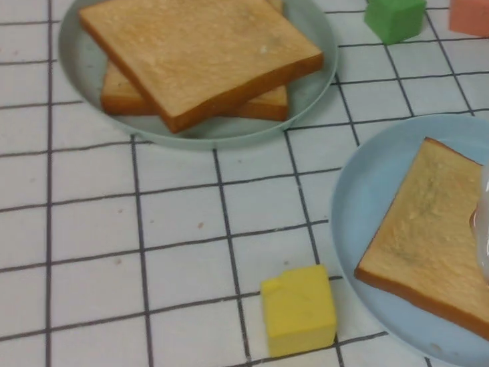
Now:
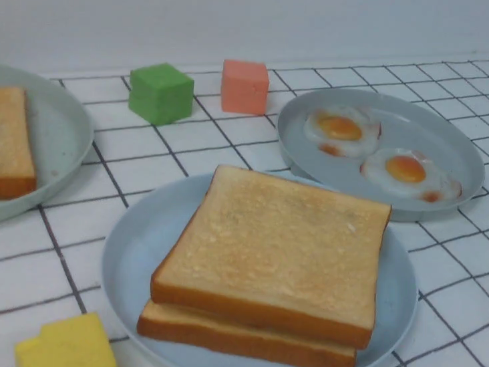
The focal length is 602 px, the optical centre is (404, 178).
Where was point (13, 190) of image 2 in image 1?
[265, 112]
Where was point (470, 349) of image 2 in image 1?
out of view
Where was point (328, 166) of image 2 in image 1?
out of view
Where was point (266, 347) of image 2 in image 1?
[460, 317]
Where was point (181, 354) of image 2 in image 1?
[387, 305]
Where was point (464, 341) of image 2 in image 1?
out of view
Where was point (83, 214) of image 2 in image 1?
[319, 141]
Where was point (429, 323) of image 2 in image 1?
out of view
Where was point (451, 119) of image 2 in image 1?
out of view
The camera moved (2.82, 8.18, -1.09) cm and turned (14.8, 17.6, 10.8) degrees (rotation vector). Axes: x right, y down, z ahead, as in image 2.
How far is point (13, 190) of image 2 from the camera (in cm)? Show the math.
Match in image 1: (265, 112)
Lens distortion: small
Corrected for the turn = (265, 112) rotated by (-14.8, -17.6, -10.8) degrees = (49, 321)
Shift in y = 321 − 190 = 131 px
Pixels from centre = 321 − 178 = 143 px
Depth = (focal length × move down − pixels from centre × move ahead) / shift = (602 × 8.18 − 143 × (-1.09)) / 131 = (4924.36 − (-155.87)) / 131 = 5080.23 / 131 = 38.8 cm
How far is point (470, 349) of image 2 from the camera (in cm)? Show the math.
Match in image 1: out of view, so can't triangulate
Depth ≈ 40.7 cm
